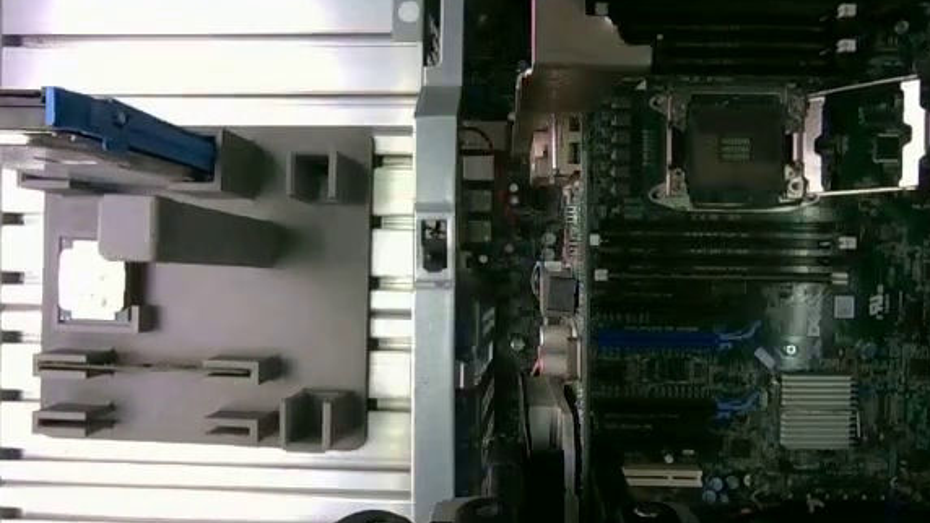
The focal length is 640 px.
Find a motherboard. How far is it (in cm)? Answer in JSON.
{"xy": [774, 317], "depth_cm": 38.9}
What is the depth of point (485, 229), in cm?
38.1
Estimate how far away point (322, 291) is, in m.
0.417
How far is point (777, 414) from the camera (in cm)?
38.9
